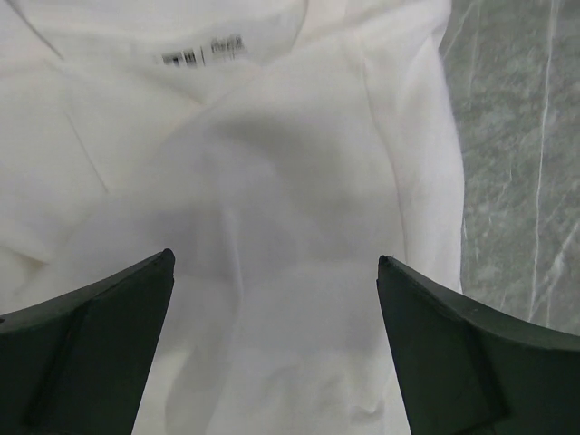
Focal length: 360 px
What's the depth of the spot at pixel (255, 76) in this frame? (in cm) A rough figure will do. From the viewpoint of this photo, the spot at pixel (255, 76) is 20 centimetres away.
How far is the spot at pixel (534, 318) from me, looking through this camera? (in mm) The camera sees the spot at pixel (534, 318) at a depth of 285 millimetres.
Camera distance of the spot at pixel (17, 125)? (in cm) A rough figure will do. Measured from the camera, the spot at pixel (17, 125) is 16 centimetres away.
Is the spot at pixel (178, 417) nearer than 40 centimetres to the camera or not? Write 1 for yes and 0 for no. 1
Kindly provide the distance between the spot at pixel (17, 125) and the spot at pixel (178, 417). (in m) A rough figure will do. The estimated distance from the spot at pixel (178, 417) to the spot at pixel (17, 125) is 0.17 metres.
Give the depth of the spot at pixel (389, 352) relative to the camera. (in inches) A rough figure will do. The spot at pixel (389, 352) appears at a camera distance of 9 inches.
